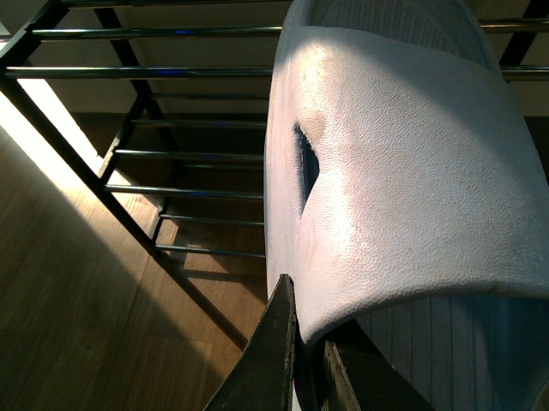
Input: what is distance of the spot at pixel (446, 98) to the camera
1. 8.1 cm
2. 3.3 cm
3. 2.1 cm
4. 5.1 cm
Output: 1
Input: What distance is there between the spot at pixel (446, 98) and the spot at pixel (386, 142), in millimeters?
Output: 22 mm
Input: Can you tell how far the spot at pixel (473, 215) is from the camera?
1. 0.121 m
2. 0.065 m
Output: 2
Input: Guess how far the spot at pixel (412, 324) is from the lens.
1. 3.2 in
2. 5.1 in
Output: 2
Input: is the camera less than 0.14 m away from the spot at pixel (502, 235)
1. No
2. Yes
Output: 2
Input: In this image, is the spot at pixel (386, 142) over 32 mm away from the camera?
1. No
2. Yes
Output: 2
